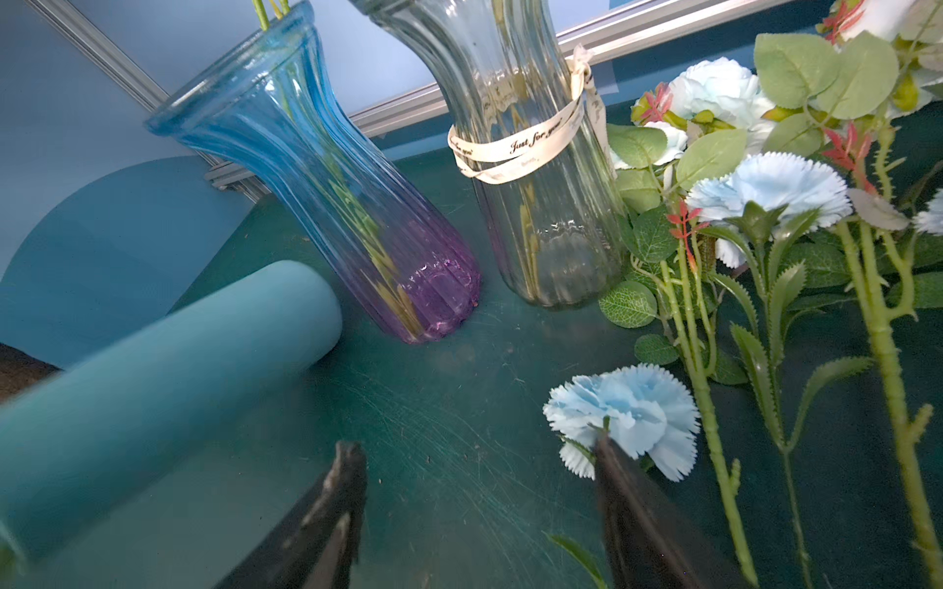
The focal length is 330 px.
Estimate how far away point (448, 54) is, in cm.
15.1
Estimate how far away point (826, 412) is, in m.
0.17
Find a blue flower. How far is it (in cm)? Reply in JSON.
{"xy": [646, 403], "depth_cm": 15.4}
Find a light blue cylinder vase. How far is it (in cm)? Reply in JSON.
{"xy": [103, 426], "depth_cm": 20.2}
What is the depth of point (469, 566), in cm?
19.2
